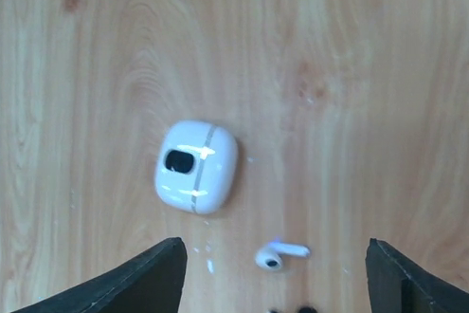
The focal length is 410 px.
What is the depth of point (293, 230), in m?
0.25
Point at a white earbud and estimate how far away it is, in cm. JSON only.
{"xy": [266, 257], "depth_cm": 23.7}
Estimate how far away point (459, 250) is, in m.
0.24
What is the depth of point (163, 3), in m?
0.26
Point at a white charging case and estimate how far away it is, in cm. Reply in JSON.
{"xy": [197, 160], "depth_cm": 23.1}
